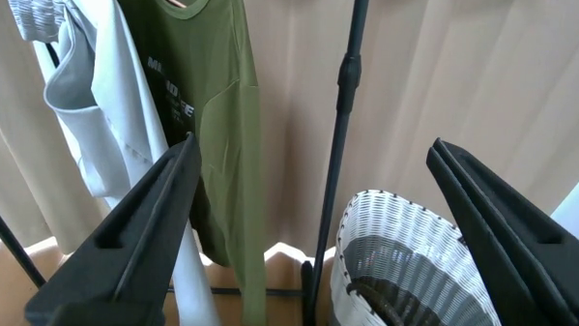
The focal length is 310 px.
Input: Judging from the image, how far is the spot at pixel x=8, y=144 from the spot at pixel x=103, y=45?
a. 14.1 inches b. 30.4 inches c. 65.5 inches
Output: b
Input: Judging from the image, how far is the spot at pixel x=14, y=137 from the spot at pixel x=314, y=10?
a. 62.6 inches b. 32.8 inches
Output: b
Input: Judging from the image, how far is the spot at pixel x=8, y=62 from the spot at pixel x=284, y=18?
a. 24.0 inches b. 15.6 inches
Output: a
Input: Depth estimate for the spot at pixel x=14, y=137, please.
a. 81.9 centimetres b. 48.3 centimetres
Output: a
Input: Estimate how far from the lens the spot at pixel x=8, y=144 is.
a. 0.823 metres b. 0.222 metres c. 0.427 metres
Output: a
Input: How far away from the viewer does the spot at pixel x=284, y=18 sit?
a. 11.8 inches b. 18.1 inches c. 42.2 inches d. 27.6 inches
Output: d
